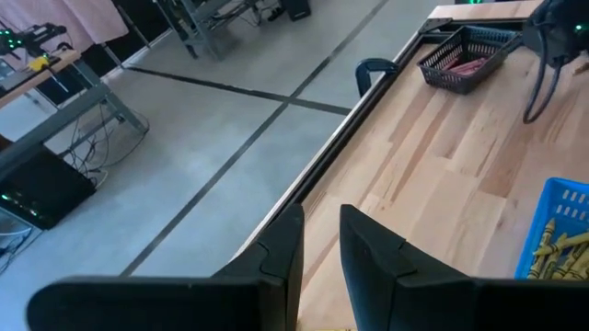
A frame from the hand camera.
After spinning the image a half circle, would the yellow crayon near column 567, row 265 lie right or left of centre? left
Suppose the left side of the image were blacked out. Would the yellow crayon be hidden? no
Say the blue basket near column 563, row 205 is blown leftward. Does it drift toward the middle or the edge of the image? the middle
